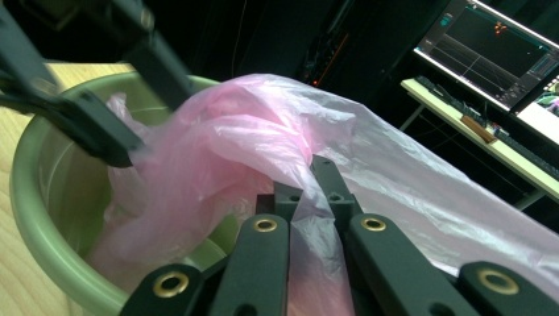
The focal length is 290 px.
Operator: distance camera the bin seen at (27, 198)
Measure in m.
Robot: Around 0.095 metres
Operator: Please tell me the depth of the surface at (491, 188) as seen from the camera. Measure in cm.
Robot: Around 167.9 centimetres
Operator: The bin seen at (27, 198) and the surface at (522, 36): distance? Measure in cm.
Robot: Around 193.0 centimetres
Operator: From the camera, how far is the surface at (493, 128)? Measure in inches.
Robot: Around 57.4 inches
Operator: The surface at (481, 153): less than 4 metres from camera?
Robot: Yes
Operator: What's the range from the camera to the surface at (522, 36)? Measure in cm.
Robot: Around 140.1 centimetres
